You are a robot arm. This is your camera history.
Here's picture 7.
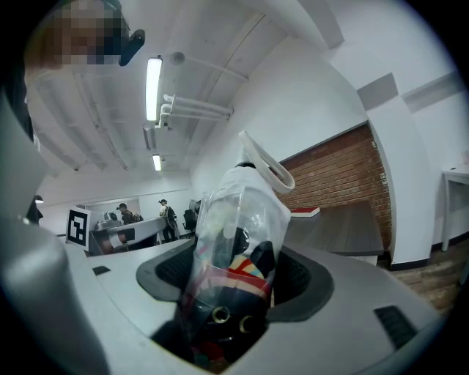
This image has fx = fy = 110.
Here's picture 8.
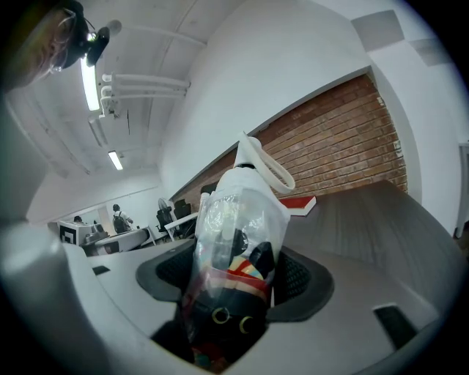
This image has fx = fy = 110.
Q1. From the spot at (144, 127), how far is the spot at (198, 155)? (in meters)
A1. The spot at (198, 155) lies at a distance from the spot at (144, 127) of about 2.11 m.

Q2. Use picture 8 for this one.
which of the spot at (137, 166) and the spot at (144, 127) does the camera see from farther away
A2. Between the spot at (137, 166) and the spot at (144, 127), the greater distance from the camera belongs to the spot at (137, 166).

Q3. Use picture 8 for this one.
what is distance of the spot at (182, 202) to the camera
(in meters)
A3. Measured from the camera, the spot at (182, 202) is 2.52 m away.

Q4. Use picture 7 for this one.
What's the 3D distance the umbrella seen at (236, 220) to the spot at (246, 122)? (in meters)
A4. Measured point to point, the umbrella seen at (236, 220) and the spot at (246, 122) are 2.17 m apart.

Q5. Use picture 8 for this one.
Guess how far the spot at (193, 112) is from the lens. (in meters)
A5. The camera is separated from the spot at (193, 112) by 1.53 m.

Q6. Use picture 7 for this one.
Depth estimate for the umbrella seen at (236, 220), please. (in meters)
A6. The distance from the camera to the umbrella seen at (236, 220) is 0.06 m.

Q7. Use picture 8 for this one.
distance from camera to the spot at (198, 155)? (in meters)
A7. The estimated depth of the spot at (198, 155) from the camera is 1.70 m.

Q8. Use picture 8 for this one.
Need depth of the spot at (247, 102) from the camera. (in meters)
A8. The camera is separated from the spot at (247, 102) by 0.88 m.

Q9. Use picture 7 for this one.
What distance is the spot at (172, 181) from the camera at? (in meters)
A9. As far as I can tell, the spot at (172, 181) is 4.84 m from the camera.

